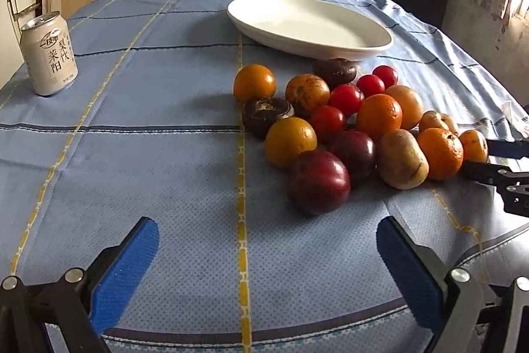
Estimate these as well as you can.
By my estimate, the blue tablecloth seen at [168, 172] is 7.2 inches from the camera.
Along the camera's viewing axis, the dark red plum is 5.9 inches out.
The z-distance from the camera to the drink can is 8.1 inches.
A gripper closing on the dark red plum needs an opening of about 1.5 inches.
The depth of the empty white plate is 16.5 inches.
